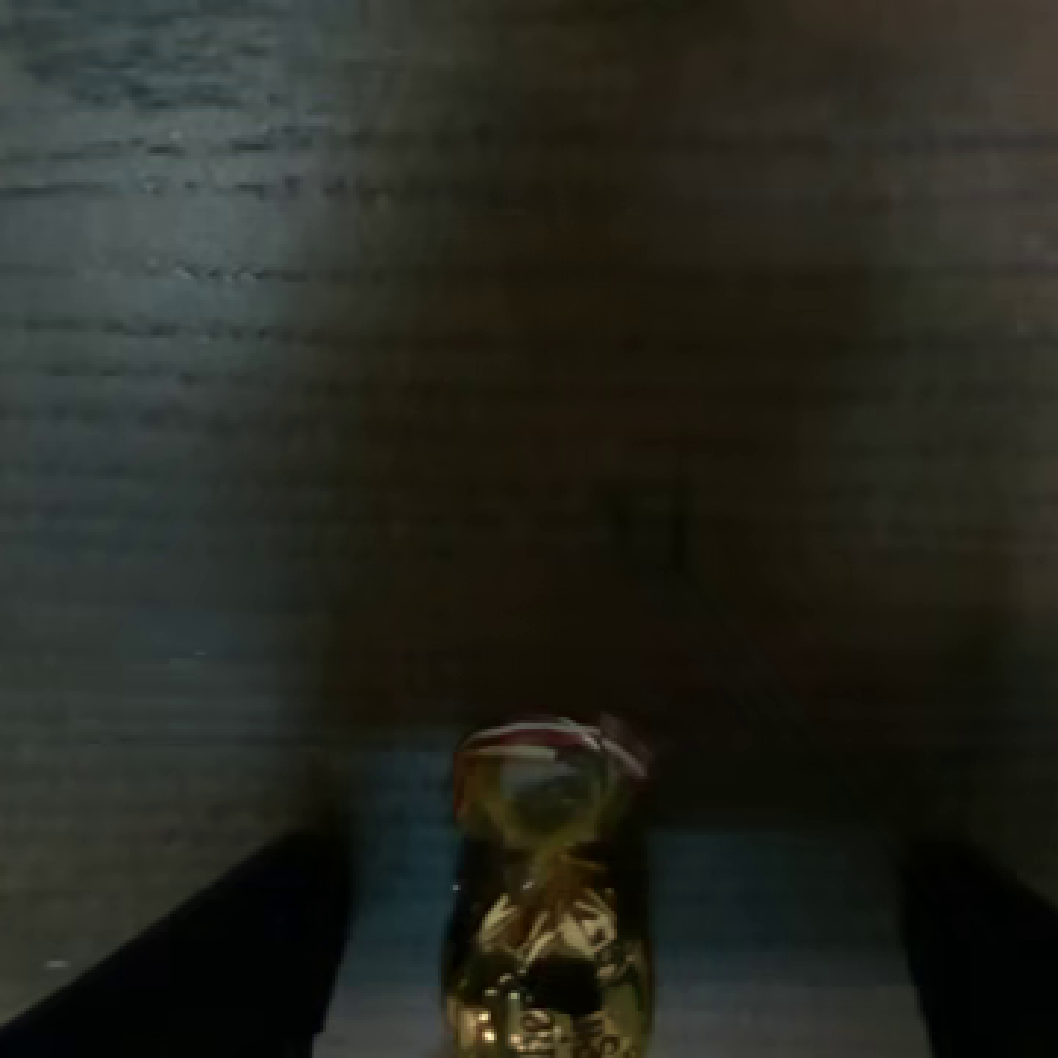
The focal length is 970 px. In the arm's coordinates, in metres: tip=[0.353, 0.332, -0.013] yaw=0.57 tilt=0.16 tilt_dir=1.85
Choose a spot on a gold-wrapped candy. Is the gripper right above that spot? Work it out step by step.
Gold-wrapped candy: at (545, 938)
Spot straight below the gripper: (638, 833)
Gap right in the picture: about -0.008 m
Gap up in the picture: about 0.002 m
Picture right, in the arm's axes = (cos(yaw), sin(yaw)) = (cos(0.57), sin(0.57)) = (0.842, 0.540)
Picture up, in the arm's axes = (-sin(yaw), cos(yaw)) = (-0.540, 0.842)
Move = gap right * picture right + gap up * picture up = -0.008 * (0.842, 0.540) + 0.002 * (-0.540, 0.842) = (-0.008, -0.003) m
Target = tip + move = (0.353, 0.332) + (-0.008, -0.003) = (0.345, 0.329) m
Distance to move = sqrt((-0.008)^2 + (-0.003)^2) = 0.009 m
Lined up (within 0.02 m)? 0.009 < 0.02, so yes
